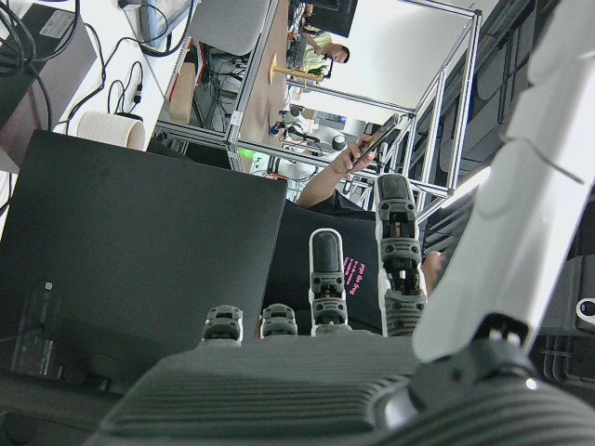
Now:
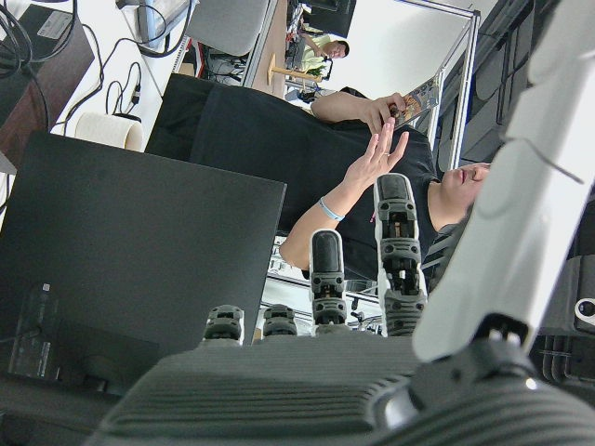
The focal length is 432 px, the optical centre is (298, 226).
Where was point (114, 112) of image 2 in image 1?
[116, 112]
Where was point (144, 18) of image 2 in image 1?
[146, 17]
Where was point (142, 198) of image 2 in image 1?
[144, 197]
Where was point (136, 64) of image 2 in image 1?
[137, 63]
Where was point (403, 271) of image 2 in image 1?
moved
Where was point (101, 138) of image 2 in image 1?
[103, 138]
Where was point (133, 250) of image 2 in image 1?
[135, 249]
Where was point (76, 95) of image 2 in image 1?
[78, 94]
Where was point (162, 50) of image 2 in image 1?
[163, 49]
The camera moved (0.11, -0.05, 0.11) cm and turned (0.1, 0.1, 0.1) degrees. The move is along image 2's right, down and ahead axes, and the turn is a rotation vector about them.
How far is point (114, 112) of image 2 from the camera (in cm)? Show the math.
Same point in image 1: (116, 112)
Lens distortion: small
Without the rotation = (116, 112) rotated by (-0.1, -0.1, -0.1) degrees = (115, 113)
Shift in x = 115 - 114 = 1 px, too small to triangulate
Depth by eye ~ 90.0 cm
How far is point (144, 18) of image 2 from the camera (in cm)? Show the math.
Same point in image 1: (146, 17)
Lens distortion: small
Without the rotation = (146, 17) rotated by (-0.1, -0.1, -0.1) degrees = (145, 18)
Shift in x = 145 - 144 = 1 px, too small to triangulate
Depth by eye ~ 89.6 cm
